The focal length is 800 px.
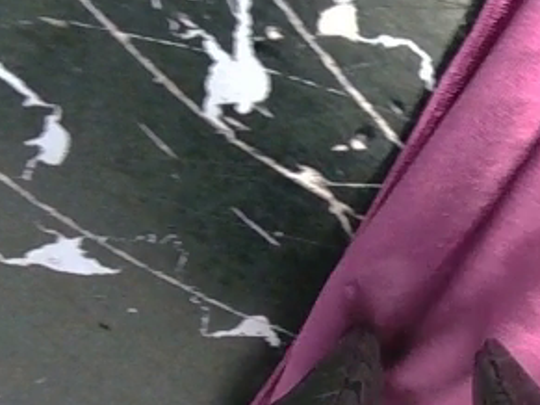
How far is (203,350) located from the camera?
0.492ft

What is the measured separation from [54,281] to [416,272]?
0.061 metres

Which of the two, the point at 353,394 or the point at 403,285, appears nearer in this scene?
the point at 353,394

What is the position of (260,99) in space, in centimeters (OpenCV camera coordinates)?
(-0.1, -1.6, 13.0)

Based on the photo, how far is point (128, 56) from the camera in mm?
126

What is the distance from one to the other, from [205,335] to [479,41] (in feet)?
0.231

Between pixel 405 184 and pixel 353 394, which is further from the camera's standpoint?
pixel 405 184

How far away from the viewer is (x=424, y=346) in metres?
0.152

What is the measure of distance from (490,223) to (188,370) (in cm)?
6.2

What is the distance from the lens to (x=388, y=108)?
13.1cm

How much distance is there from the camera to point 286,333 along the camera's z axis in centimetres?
15.0

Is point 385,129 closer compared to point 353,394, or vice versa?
point 353,394

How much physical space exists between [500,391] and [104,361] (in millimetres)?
75

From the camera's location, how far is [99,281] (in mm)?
143

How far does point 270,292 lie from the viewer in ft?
0.477

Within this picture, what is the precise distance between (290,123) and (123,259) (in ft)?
0.120

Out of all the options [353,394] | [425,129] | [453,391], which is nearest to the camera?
[353,394]

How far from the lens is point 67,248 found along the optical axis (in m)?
0.140

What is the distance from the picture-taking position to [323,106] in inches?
5.14

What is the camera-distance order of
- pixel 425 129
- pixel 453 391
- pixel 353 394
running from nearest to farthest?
pixel 353 394 < pixel 425 129 < pixel 453 391

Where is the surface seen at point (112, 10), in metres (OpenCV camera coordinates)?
(-0.022, -0.027, 0.123)

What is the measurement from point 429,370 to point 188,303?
0.048 meters

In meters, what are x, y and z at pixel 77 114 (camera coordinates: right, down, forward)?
(-0.028, -0.013, 0.130)
